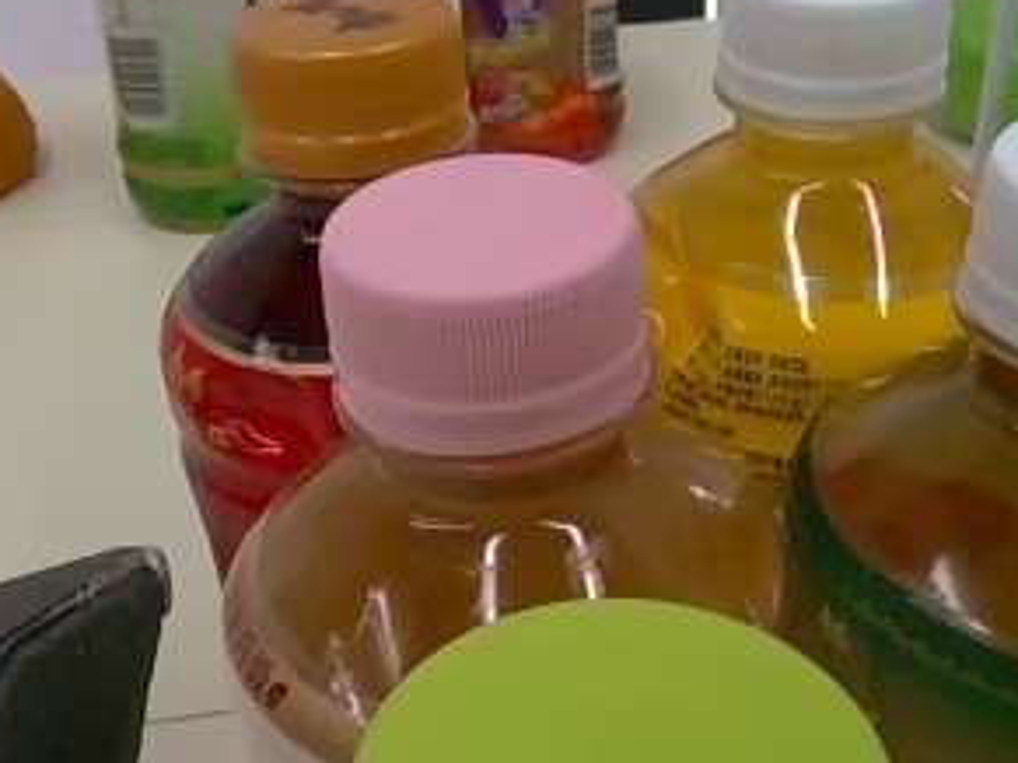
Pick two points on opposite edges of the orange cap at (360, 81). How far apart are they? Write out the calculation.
Actual size ~ 2.8 cm
Edges: (240, 94), (463, 70)
Size in pixels = sqrt((463 - 240)**2 + (94 - 70)**2) = 224 px
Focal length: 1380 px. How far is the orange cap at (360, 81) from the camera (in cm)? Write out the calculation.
Depth = focal length * actual size / size in pixels = 1380 * 2.8 / 224 = 17.2 cm
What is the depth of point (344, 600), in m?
0.14
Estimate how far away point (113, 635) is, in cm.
9.1
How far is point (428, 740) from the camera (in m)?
0.08
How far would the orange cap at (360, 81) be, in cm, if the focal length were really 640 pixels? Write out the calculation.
Depth = focal length * actual size / size in pixels = 640 * 2.8 / 224 = 8.0 cm
